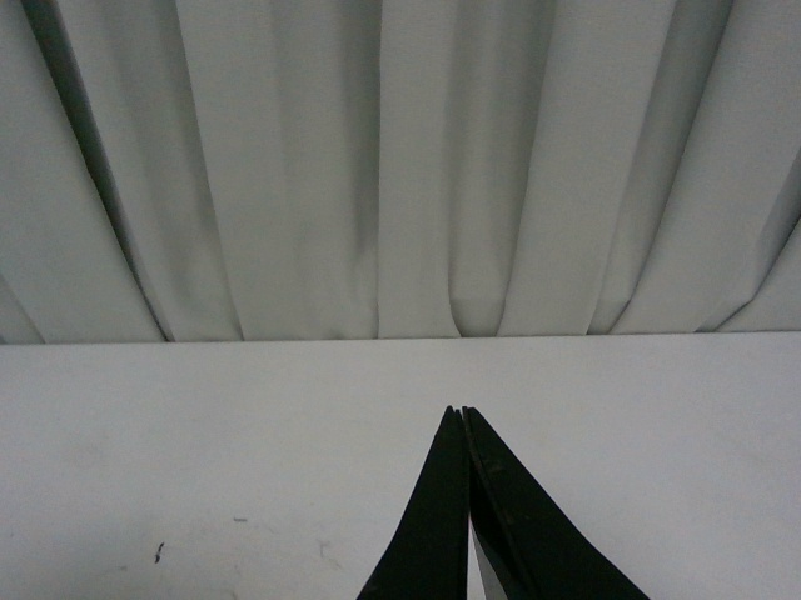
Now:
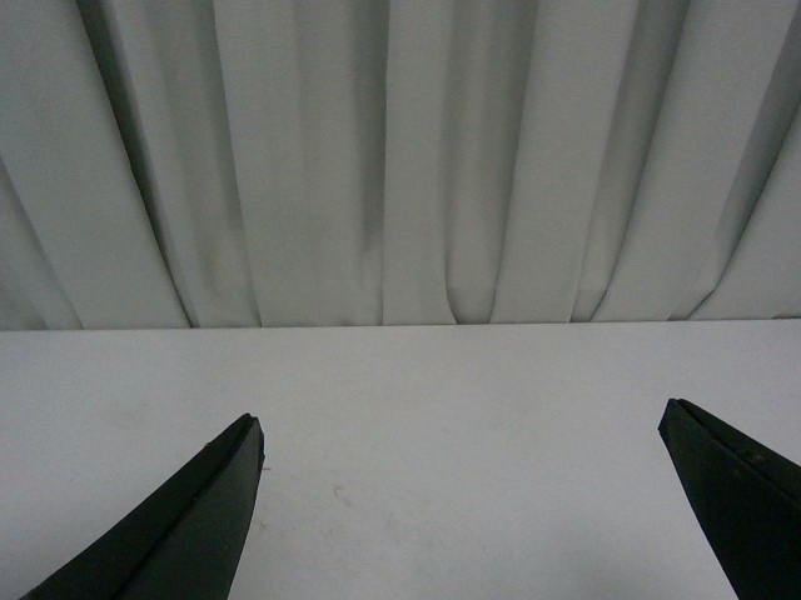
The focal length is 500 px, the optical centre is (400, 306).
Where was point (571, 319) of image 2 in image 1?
[588, 331]
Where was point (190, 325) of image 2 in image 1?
[165, 339]
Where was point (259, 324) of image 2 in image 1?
[240, 337]
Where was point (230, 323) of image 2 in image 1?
[209, 336]
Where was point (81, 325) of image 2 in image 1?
[42, 339]
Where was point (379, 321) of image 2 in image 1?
[374, 335]
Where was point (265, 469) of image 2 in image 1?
[241, 520]
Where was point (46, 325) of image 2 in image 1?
[4, 339]
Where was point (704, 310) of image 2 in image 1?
[736, 321]
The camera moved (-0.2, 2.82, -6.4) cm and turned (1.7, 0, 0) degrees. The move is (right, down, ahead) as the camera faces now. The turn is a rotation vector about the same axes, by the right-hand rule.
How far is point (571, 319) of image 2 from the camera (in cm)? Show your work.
In image 1: (588, 331)
Lens distortion: small
Without the rotation = (588, 331) rotated by (-1.7, 0, 0) degrees = (588, 346)
Shift in y = 346 − 319 = 27 px
Pixels from centre = 346 − 306 = 40 px
Depth = (focal length × move down − pixels from centre × move ahead) / shift = (500 × 2.82 − 40 × (-6.4)) / 27 = (1410 − (-256)) / 27 = 1666 / 27 = 61.7 cm
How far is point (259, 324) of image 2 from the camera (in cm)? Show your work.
In image 1: (240, 337)
Lens distortion: small
Without the rotation = (240, 337) rotated by (-1.7, 0, 0) degrees = (240, 352)
Shift in y = 352 − 324 = 28 px
Pixels from centre = 352 − 306 = 46 px
Depth = (focal length × move down − pixels from centre × move ahead) / shift = (500 × 2.82 − 46 × (-6.4)) / 28 = (1410 − (-294.4)) / 28 = 1704.4 / 28 = 60.9 cm
